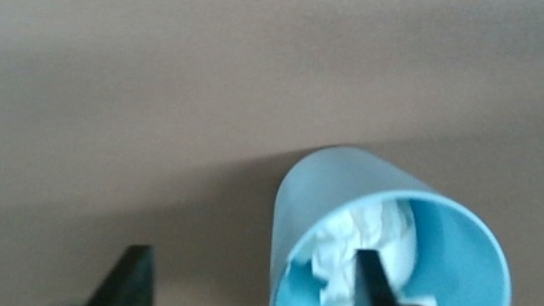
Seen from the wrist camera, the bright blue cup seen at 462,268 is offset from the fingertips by 7.4 centimeters right.
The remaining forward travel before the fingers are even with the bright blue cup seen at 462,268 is 2.1 centimeters.
